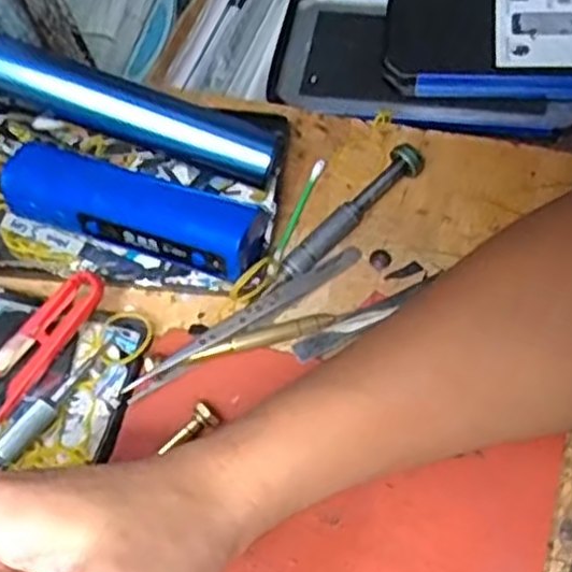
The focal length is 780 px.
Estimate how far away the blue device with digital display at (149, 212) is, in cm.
40.0
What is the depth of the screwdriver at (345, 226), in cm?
40.5
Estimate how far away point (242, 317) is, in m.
0.377
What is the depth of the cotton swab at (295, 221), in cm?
41.4
